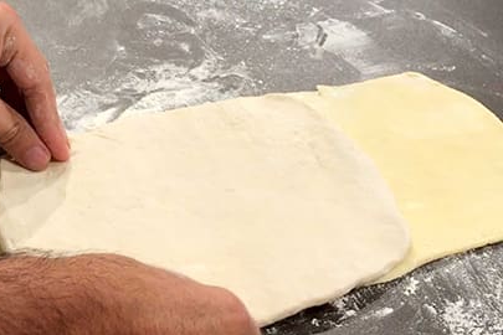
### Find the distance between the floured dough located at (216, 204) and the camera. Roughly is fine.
roughly 74 cm

